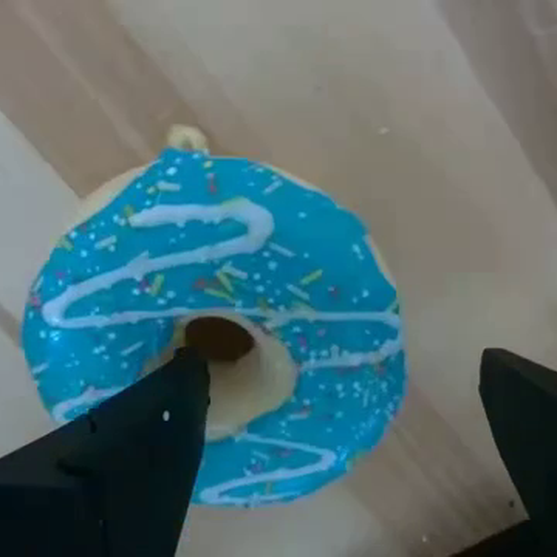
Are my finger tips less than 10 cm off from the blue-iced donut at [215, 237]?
yes
